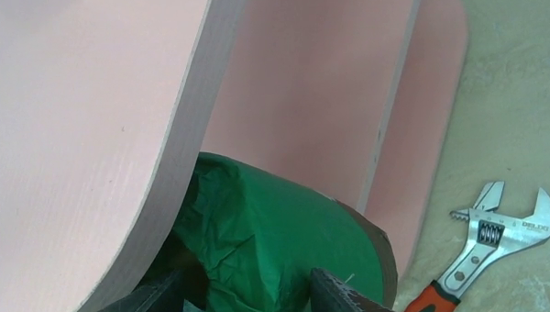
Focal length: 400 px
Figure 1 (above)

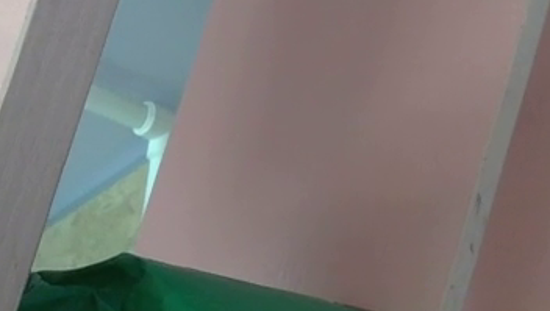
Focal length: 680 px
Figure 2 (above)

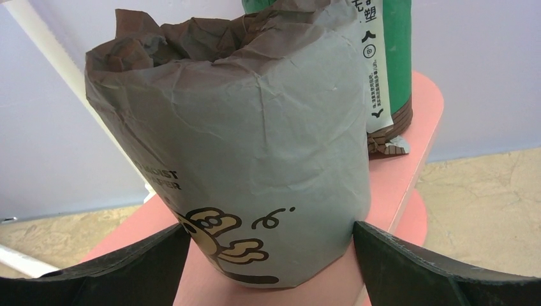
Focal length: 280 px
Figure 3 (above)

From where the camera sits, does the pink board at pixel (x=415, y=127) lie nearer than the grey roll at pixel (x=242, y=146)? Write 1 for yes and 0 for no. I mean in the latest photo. 0
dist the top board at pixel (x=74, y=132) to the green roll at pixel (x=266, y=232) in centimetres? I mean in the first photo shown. 8.0 cm
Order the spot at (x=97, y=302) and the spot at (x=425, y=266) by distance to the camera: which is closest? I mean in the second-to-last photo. the spot at (x=97, y=302)
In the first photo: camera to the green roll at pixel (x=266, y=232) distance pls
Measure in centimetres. 12.9 cm
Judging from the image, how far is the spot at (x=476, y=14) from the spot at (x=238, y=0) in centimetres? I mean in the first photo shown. 40.4 cm
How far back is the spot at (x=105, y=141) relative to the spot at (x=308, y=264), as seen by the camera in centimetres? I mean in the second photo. 40.7 cm
